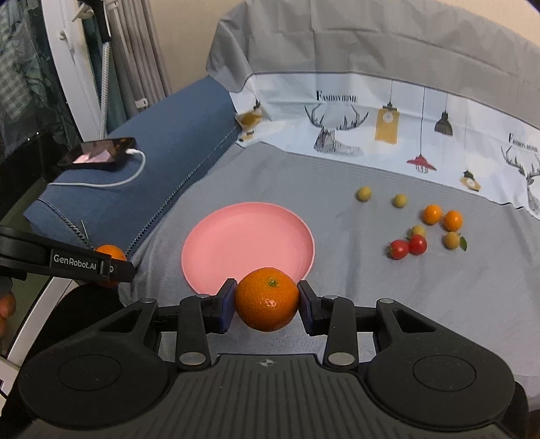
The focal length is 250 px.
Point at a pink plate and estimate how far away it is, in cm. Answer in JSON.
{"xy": [242, 238], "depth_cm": 41.1}
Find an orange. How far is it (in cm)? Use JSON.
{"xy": [267, 296], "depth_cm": 11.5}
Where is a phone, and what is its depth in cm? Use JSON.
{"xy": [105, 154], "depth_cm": 34.2}
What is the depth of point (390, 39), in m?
0.465
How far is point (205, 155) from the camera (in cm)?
55.4
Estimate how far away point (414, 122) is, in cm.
56.8
